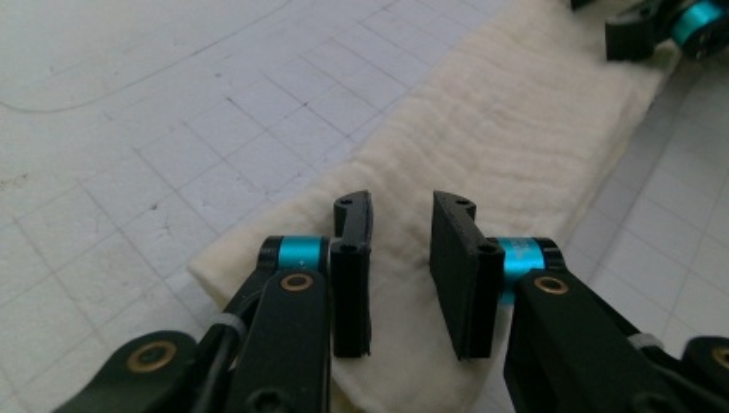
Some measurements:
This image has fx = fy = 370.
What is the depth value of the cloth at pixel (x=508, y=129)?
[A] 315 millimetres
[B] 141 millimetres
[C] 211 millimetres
[B]
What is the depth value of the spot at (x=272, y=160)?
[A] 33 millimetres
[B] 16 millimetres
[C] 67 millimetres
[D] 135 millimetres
[D]
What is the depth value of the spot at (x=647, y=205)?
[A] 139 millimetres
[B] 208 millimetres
[A]
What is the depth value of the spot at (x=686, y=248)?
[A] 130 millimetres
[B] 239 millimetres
[A]
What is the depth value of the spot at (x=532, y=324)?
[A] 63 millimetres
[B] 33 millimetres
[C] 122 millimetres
[A]
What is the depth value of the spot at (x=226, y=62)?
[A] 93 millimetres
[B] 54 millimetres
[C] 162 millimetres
[C]
